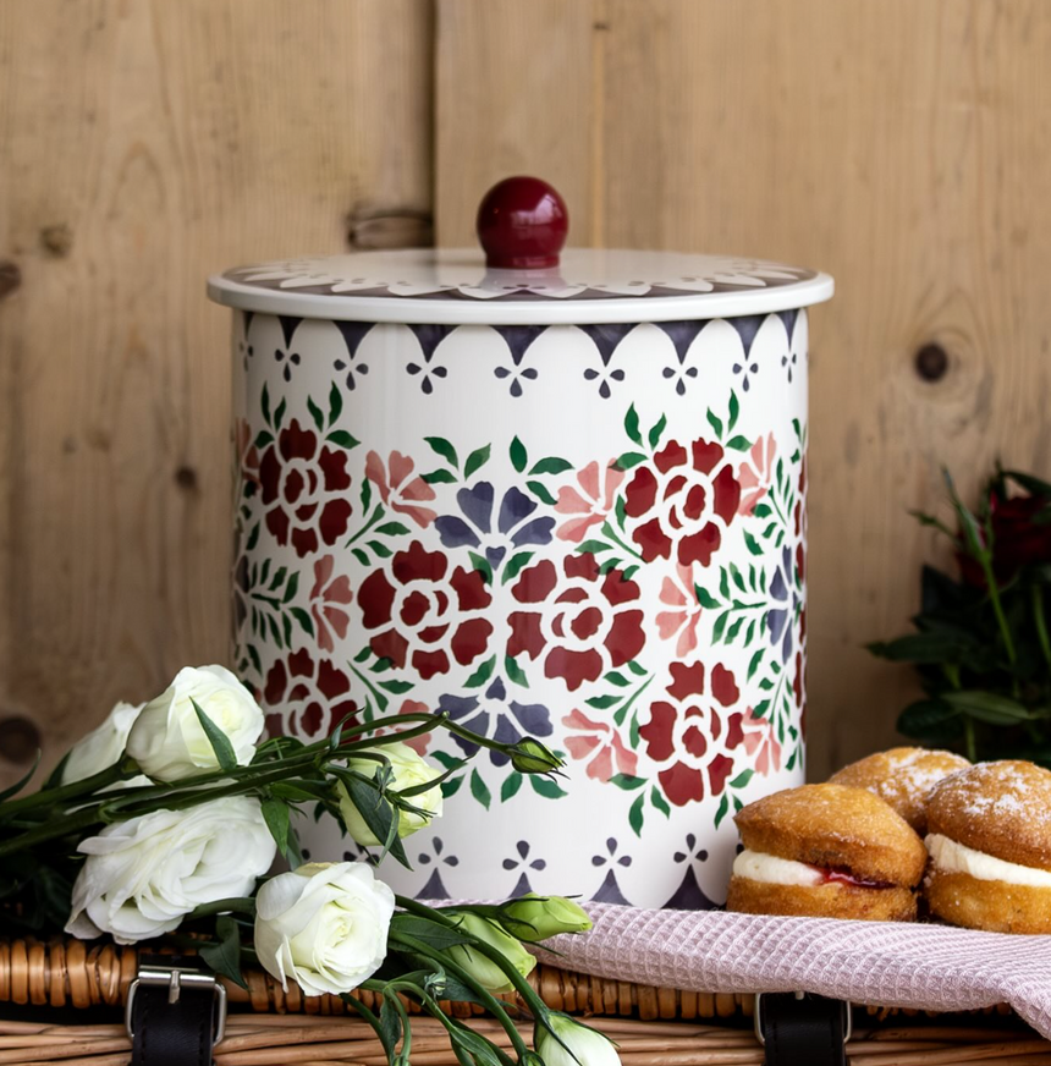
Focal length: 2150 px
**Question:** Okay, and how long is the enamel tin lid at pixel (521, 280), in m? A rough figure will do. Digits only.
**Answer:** 0.24

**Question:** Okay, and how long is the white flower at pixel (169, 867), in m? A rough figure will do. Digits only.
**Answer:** 0.08

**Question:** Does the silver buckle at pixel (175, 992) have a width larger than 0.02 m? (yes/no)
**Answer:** yes

